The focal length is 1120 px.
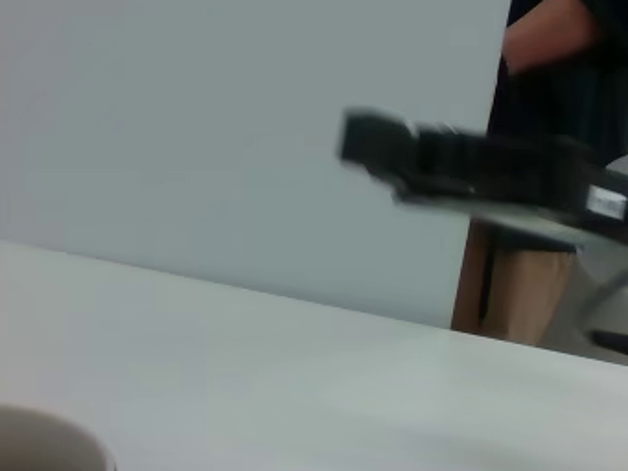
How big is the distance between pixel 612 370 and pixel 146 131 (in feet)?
1.222

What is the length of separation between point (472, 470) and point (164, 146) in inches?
14.79

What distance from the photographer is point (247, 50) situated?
31.94 inches

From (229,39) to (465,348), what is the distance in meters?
0.277

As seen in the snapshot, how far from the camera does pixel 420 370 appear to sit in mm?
719

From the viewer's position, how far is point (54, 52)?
0.840 metres

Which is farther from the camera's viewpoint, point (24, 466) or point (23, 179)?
point (23, 179)

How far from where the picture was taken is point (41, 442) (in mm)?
321

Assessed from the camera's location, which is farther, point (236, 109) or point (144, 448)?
point (236, 109)

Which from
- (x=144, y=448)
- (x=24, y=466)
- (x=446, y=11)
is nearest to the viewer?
(x=24, y=466)

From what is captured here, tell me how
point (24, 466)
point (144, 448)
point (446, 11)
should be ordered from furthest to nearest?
point (446, 11), point (144, 448), point (24, 466)

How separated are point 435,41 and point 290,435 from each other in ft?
1.083

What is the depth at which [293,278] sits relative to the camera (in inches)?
32.97

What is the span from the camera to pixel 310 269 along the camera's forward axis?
833mm

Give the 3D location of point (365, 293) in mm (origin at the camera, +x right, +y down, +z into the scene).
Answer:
(38, 43, 829)

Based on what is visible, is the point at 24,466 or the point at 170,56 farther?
the point at 170,56

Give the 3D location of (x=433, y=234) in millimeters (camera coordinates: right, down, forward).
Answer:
(85, -1, 812)

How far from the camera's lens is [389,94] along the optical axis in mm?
798

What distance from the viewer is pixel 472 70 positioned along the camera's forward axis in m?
0.786

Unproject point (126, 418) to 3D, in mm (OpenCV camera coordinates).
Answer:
(-96, 94, 567)

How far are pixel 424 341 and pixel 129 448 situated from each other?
11.94 inches

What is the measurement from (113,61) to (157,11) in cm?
5.1

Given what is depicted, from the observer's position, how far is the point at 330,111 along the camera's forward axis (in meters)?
0.808
